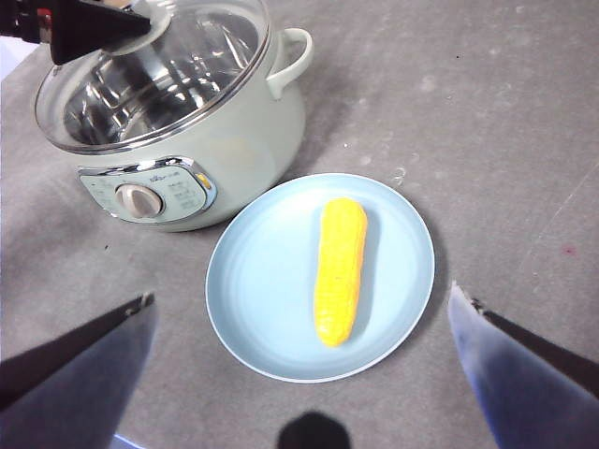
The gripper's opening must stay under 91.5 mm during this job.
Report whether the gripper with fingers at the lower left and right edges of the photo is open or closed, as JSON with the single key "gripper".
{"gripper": "open"}
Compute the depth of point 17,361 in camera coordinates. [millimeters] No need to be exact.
85 mm
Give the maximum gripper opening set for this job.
Under 91.5 mm
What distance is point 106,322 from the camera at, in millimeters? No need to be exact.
105 mm
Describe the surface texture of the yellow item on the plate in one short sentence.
It has a bumpy texture, like rows of kernels.
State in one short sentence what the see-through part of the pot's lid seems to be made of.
It seems to be made of clear glass.
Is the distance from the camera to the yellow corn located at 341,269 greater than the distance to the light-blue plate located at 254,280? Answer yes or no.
No
